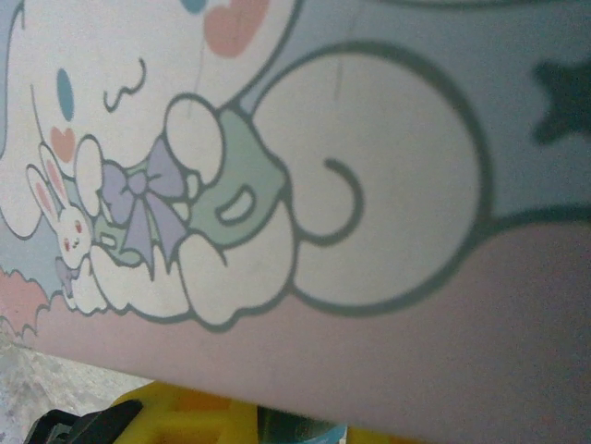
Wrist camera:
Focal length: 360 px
Operator: Give an estimate of the distance between the point at (x=223, y=425) and the point at (x=212, y=426). [centimeters] Return JSON.
Robot: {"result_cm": 0.2}
Operator: Which one is more distant from the lens: the point at (x=18, y=361) or the point at (x=223, y=425)? Return JSON.
Robot: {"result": "point at (x=18, y=361)"}
Operator: What is the distance between the point at (x=189, y=417) and the point at (x=175, y=406), measured point to point (centimeters)? Return JSON.
Robot: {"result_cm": 0.5}
Operator: Which one is more distant from the lens: the point at (x=162, y=422) or the point at (x=101, y=371)? Return JSON.
Robot: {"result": "point at (x=101, y=371)"}
